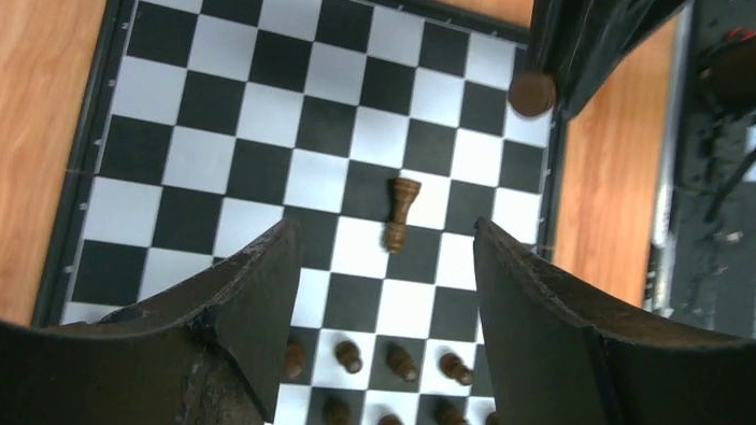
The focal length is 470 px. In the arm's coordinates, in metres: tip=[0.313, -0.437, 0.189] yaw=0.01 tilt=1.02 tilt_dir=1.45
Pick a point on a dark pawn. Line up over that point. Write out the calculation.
Dark pawn: pixel (401, 363)
Going straight down, the gripper lands at: (337, 227)
Gap right in the picture ≈ 0.040 m
Gap up in the picture ≈ -0.083 m
Picture right, in the arm's axes = (cos(yaw), sin(yaw)) = (cos(0.01), sin(0.01)) = (1.000, 0.010)
Picture up, in the arm's axes = (-sin(yaw), cos(yaw)) = (-0.010, 1.000)
Move = gap right × picture right + gap up × picture up = 0.040 × (1.000, 0.010) + (-0.083) × (-0.010, 1.000) = (0.041, -0.083) m
Goal = tip + move = (0.313, -0.437) + (0.041, -0.083) = (0.354, -0.520) m
Length of the move = √(0.041² + (-0.083)²) = 0.093 m
Lined up before the move (within 0.02 m)? 0.093 ≥ 0.02, so no
